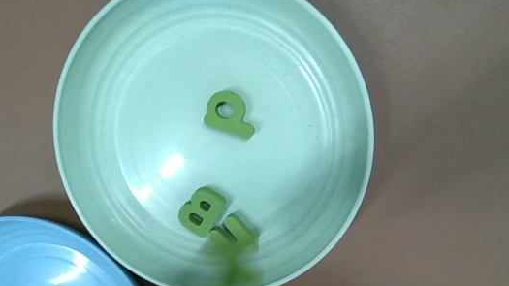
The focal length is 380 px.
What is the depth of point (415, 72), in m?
0.23
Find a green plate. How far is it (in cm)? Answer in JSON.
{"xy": [324, 76], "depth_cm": 22.0}
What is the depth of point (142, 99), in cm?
24.9
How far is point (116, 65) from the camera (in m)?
0.24
